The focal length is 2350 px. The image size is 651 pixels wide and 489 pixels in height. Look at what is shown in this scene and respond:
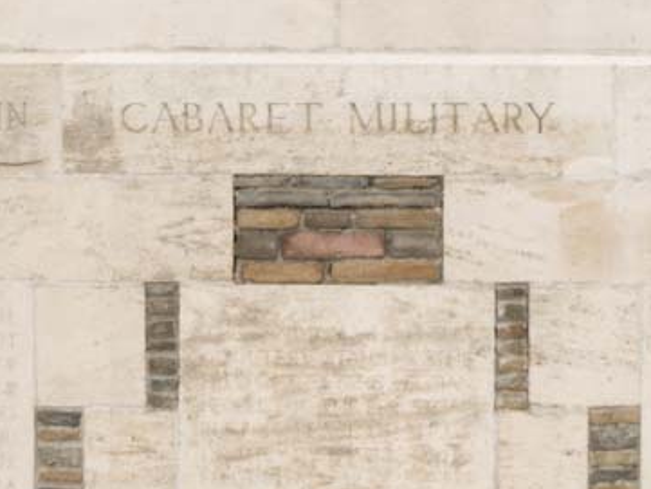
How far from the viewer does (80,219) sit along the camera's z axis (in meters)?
8.45

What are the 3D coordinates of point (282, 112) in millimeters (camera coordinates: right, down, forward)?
(-154, -467, 8330)

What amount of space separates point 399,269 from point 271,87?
2.59 ft

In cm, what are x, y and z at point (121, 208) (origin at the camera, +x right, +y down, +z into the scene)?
(-73, -13, 841)

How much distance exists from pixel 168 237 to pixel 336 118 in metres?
0.73

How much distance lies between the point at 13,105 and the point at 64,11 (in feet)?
1.79

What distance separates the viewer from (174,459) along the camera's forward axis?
8407 mm

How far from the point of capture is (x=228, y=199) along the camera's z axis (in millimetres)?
8345

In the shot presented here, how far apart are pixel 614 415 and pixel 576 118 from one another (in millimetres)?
1073

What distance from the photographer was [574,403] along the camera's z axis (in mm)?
8361

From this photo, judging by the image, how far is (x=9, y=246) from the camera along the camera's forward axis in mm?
8549

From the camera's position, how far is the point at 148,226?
8394mm

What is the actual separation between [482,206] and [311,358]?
2.66 ft

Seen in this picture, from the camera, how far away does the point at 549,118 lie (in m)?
8.33

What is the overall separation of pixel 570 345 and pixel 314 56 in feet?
4.63

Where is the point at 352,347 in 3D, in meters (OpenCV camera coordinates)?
(0.10, 0.36, 8.35)

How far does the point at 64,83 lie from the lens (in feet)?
27.7

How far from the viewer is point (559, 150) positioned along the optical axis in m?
8.33
